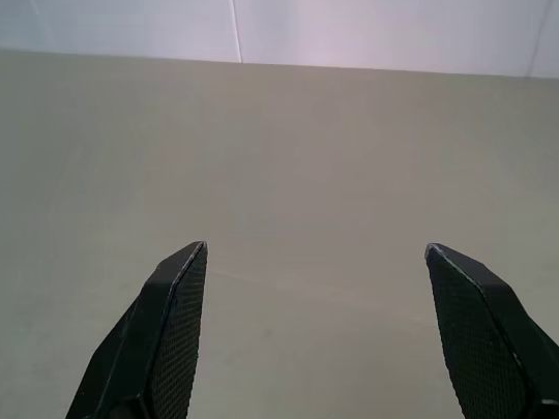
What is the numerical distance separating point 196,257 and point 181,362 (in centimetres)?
2.5

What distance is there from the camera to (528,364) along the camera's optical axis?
66 millimetres

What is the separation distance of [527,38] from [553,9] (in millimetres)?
35

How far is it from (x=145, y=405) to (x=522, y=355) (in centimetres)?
6.0

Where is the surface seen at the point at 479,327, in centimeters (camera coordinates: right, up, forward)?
(3.7, -2.2, 7.7)

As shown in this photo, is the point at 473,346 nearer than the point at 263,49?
Yes

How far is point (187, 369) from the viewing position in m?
0.081

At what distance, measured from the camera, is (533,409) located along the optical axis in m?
0.062

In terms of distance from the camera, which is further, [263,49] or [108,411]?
[263,49]

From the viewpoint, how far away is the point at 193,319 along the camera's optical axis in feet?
0.288

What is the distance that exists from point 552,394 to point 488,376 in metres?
0.013

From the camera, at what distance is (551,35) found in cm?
45.0

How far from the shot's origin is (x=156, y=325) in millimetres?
71

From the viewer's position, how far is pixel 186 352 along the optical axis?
0.268ft

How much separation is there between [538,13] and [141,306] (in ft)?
1.740

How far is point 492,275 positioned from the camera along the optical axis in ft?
0.273

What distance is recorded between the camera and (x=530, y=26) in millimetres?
448

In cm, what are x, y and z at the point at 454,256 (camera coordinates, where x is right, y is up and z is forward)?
(4.0, -1.1, 9.4)

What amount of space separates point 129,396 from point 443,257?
7.1 cm

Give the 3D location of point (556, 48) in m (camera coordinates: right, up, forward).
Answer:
(0.312, 0.182, 0.456)
